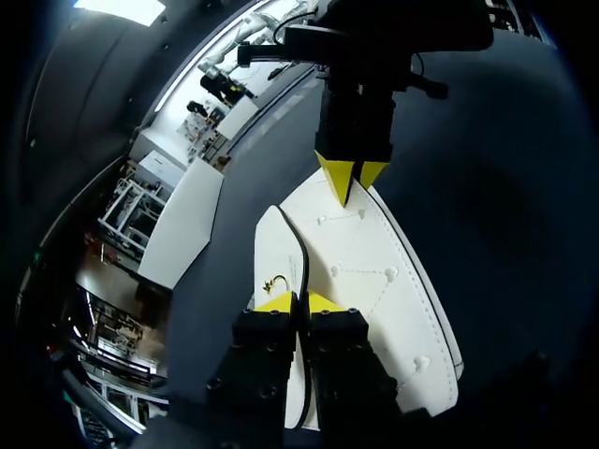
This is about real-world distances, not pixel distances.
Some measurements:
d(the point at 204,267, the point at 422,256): 0.4 metres
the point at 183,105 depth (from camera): 3.9 metres
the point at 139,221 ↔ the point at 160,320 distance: 2.2 metres
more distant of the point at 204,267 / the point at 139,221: the point at 139,221
